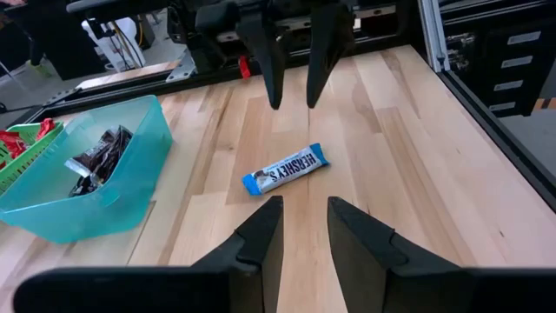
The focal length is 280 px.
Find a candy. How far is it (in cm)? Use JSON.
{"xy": [307, 160], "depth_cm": 29.7}
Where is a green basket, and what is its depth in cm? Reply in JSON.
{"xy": [16, 166], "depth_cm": 35.4}
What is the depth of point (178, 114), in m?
0.469
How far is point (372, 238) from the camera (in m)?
0.071
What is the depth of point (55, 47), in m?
3.334
